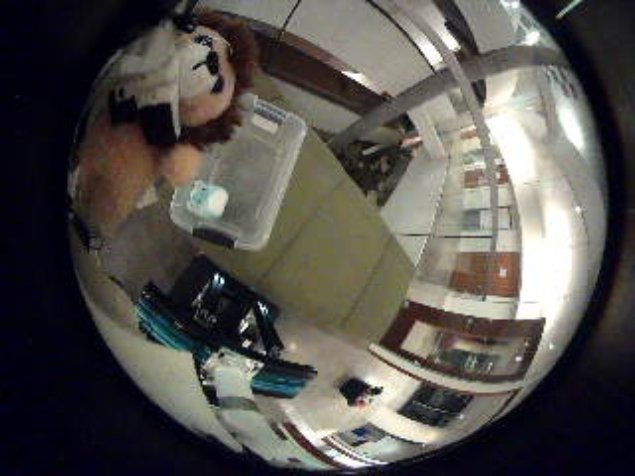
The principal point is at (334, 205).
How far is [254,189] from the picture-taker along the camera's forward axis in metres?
0.543

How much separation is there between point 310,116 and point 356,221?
5.180 m

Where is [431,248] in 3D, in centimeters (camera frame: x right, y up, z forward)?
(169.5, -84.1, 231.2)

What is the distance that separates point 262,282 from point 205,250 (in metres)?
0.266

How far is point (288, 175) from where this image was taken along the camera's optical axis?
45.0cm

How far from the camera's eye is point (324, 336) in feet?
3.593

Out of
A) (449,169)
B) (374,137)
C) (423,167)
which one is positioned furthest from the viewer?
(374,137)

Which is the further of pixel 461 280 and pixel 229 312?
pixel 461 280

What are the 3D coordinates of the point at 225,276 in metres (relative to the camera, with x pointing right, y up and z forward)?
(-0.505, -0.337, 0.520)

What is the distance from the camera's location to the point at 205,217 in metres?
0.361

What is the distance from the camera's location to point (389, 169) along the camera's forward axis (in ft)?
20.537

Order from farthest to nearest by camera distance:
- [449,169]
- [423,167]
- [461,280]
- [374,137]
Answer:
[374,137] → [423,167] → [449,169] → [461,280]

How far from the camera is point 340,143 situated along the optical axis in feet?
20.161

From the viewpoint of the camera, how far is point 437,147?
4.370 meters

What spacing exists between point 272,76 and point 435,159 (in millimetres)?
5927

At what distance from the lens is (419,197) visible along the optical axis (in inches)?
144.36

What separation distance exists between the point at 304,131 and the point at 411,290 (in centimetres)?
254.2

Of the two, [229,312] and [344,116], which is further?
[344,116]

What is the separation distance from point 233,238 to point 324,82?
552.5 cm

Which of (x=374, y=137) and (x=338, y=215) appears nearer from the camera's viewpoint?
(x=338, y=215)

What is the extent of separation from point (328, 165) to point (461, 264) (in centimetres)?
250.5

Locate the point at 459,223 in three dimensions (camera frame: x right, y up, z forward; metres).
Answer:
(2.458, -0.425, 2.426)

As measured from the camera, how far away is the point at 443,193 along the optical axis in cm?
336.9
